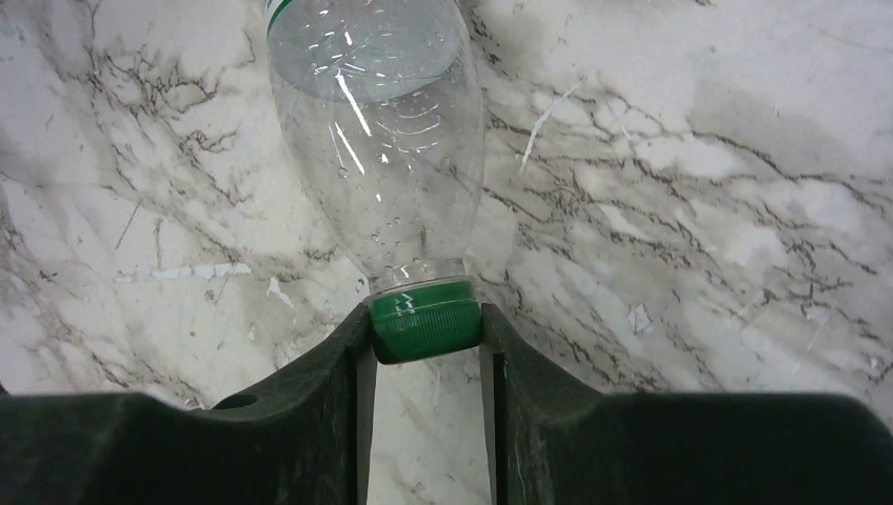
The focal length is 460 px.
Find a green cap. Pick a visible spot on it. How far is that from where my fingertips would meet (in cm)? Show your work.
Where the fingertips would meet: at (428, 312), depth ≈ 14.9 cm
Green cap: at (425, 318), depth ≈ 11.7 cm
Forward = object depth - fingertip depth = 11.7 - 14.9 = -3.2 cm
Right of the fingertips ≈ 0.1 cm
Down from the fingertips ≈ -0.2 cm
Distance = sqrt(forward^2 + right^2 + down^2) = sqrt((-3.2)^2 + 0.1^2 + (-0.2)^2) = 3.2 cm
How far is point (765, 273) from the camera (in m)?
0.157
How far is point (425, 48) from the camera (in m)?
0.123
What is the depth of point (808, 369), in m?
0.154
